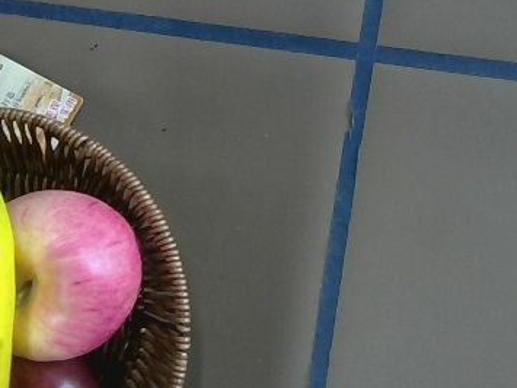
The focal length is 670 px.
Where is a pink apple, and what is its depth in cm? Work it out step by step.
Position in the image: (76, 254)
Opposite edges: (73, 192), (79, 355)
Apparent span = sqrt((79 - 73)**2 + (355 - 192)**2) = 163 px
Actual span ~ 7.8 cm
Distance = focal length * actual span / apparent span = 670 * 7.8 / 163 = 32.1 cm
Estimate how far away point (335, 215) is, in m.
0.380
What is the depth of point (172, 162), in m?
0.390
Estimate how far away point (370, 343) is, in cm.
37.5
